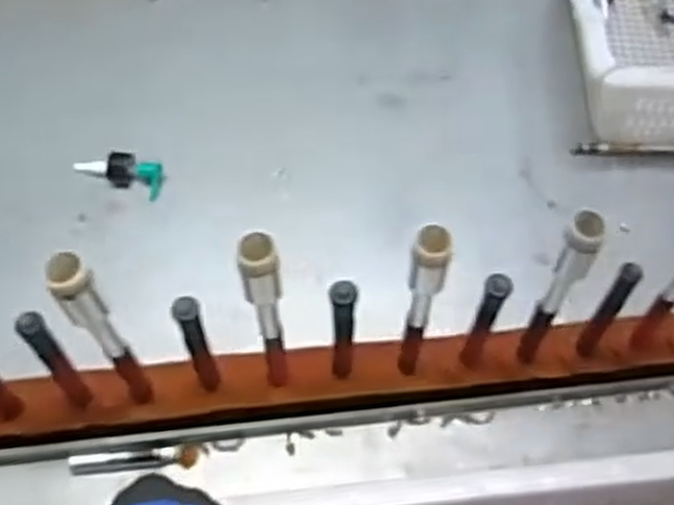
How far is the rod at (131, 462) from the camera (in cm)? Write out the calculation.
Edges: (69, 467), (179, 456)
Real span ~ 8.8 cm
Span in pixels = sqrt((179 - 69)**2 + (467 - 456)**2) = 111 px
Focal length ~ 800 px
Distance = focal length * real span / span in pixels = 800 * 8.8 / 111 = 63.4 cm
